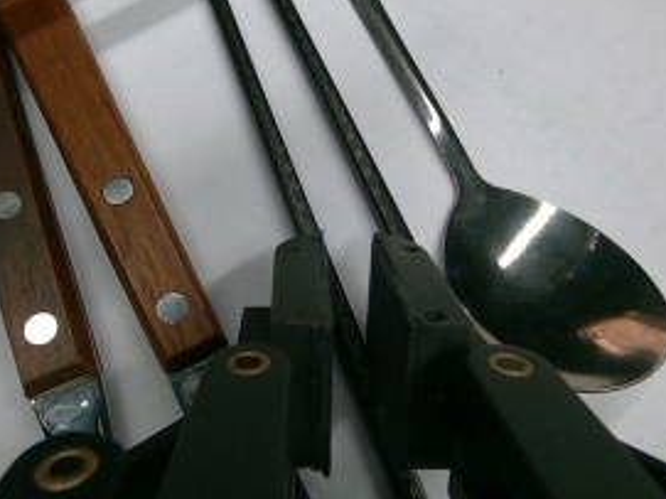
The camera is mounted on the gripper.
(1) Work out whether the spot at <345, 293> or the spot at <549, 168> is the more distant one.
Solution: The spot at <549, 168>
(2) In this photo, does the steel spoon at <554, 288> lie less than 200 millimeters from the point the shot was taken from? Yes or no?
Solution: Yes
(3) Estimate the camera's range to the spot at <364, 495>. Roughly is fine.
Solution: Roughly 103 millimeters
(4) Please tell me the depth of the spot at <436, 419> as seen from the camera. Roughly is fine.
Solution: Roughly 76 millimeters
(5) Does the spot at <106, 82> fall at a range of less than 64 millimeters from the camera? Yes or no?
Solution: No
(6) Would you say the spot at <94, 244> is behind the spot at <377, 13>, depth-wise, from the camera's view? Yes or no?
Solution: No
